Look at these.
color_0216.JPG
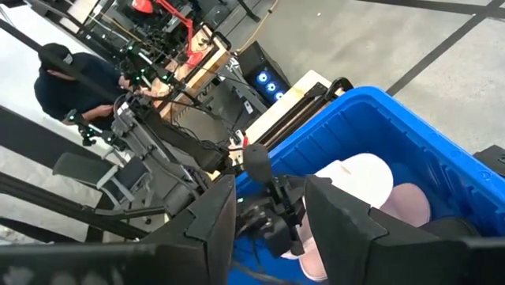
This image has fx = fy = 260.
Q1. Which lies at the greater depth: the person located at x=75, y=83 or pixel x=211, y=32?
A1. pixel x=211, y=32

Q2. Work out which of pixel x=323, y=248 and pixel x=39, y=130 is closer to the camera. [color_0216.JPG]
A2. pixel x=323, y=248

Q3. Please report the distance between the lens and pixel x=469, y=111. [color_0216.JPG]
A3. about 4.2 feet

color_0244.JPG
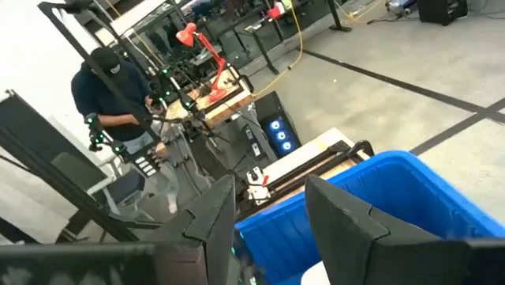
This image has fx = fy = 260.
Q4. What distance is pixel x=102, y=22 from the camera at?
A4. about 7.5 feet

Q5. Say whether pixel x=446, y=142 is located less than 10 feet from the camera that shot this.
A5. yep

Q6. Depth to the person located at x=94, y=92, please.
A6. about 5.9 feet

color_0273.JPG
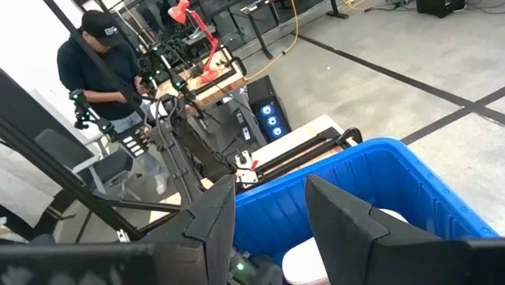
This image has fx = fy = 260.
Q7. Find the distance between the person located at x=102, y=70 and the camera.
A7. about 5.3 feet

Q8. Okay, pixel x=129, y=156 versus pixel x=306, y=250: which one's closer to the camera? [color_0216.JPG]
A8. pixel x=306, y=250

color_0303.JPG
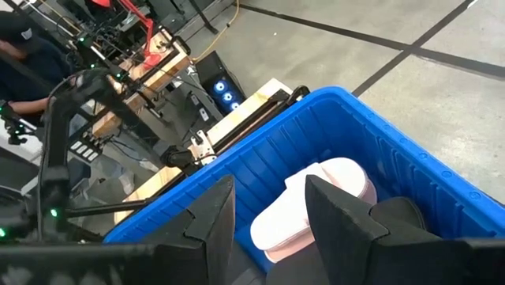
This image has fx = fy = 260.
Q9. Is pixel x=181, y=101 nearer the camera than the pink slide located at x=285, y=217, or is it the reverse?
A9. the pink slide located at x=285, y=217

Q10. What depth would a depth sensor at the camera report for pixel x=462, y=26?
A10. about 5.7 feet

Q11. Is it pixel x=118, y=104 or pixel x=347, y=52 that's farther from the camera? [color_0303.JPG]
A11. pixel x=347, y=52

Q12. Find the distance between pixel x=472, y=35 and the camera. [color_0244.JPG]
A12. about 8.1 feet

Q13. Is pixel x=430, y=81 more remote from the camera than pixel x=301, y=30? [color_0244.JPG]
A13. nope

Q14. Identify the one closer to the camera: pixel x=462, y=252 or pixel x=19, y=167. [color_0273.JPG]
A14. pixel x=462, y=252

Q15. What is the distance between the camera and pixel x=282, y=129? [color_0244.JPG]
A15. about 7.3 feet

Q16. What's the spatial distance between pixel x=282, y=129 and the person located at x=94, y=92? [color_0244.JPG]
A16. about 4.8 feet

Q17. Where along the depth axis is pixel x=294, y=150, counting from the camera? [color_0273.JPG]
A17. about 2.8 feet

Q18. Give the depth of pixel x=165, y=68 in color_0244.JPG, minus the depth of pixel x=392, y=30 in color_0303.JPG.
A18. -1.2 feet

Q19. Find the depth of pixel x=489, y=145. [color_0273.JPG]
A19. about 4.8 feet

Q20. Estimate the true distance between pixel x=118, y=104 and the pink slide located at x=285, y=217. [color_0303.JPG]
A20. about 1.5 feet

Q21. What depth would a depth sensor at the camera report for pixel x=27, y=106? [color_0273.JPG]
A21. about 10.2 feet

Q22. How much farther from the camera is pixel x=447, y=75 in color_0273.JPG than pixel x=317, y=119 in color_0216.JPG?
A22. 5.5 feet

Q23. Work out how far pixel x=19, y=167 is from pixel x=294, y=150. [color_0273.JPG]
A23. about 11.0 feet

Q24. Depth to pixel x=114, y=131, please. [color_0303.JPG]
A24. about 5.7 feet

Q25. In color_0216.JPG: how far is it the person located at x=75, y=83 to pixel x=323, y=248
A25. about 6.8 feet

